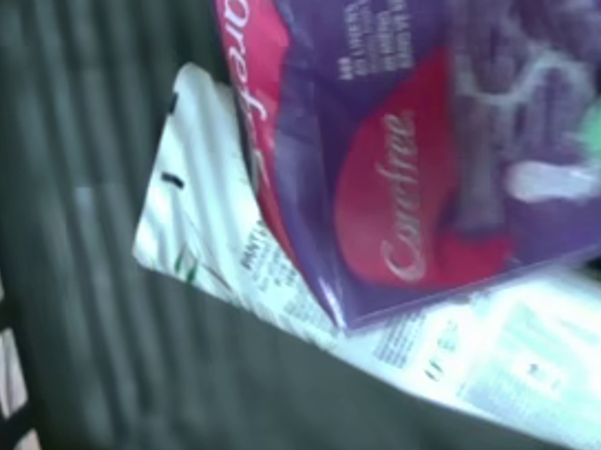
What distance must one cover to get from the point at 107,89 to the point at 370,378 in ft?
0.44

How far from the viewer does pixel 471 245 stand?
0.17 m

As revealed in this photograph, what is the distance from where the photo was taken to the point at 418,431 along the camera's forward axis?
0.25 metres

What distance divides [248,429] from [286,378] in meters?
0.02

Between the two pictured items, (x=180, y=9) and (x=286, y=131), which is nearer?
(x=286, y=131)

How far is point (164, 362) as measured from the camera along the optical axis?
0.858 ft

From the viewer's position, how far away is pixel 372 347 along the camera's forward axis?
213 mm

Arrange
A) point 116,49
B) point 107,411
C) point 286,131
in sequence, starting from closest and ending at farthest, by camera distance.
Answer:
point 286,131 → point 116,49 → point 107,411

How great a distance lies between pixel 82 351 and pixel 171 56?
0.11 metres

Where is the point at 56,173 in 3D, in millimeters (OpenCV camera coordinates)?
(-83, -18, 252)

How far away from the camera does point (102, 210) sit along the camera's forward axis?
0.25 m

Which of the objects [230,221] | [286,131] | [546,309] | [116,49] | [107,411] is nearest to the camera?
[286,131]

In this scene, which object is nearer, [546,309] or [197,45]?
[546,309]

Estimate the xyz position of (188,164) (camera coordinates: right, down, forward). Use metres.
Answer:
(-0.034, -0.019, 0.223)

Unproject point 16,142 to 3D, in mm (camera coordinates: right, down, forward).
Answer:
(-96, -29, 249)

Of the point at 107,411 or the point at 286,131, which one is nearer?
the point at 286,131

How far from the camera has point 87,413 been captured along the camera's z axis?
0.872 feet

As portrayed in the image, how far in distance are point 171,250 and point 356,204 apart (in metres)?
0.09

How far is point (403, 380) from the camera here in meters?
0.21

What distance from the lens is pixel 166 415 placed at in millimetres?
266

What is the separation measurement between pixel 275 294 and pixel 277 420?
2.53 inches

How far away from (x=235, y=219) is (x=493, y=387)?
0.295 ft

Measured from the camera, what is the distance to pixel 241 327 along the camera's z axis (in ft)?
0.84
